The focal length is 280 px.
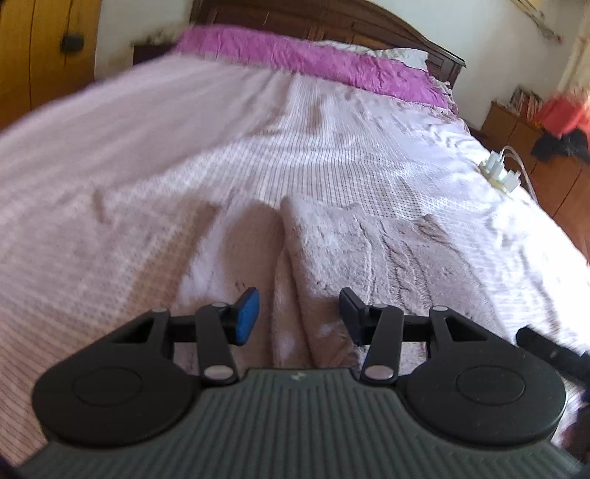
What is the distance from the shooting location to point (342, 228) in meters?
0.226

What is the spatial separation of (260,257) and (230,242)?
1.10 inches

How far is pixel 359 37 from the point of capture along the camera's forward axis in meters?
1.608

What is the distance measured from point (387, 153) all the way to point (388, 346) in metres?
0.563

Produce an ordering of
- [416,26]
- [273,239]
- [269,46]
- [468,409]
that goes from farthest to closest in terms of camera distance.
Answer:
[416,26] → [269,46] → [273,239] → [468,409]

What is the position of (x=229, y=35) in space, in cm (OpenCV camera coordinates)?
(-36.2, -100.3, 115.2)

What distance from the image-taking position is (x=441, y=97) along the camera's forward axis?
1524 mm

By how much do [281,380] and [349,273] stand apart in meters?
0.133

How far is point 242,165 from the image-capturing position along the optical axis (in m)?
0.354

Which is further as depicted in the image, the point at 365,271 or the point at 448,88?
the point at 448,88

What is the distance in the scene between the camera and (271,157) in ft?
1.256

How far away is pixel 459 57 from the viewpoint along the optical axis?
1.657 m

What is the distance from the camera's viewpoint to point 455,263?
21.9cm

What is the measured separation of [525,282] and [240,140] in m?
0.485

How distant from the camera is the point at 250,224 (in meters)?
0.239

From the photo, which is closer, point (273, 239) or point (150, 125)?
point (273, 239)

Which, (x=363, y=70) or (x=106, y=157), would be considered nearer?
(x=106, y=157)

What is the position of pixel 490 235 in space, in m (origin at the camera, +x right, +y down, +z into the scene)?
(0.347, 0.016, 0.406)

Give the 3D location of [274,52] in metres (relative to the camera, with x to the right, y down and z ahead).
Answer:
(-0.122, -0.889, 1.192)

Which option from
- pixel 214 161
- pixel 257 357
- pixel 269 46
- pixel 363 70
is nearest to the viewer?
pixel 257 357

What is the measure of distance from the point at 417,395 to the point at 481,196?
25.53 inches

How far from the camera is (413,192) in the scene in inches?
16.76

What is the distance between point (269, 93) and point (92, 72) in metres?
2.201
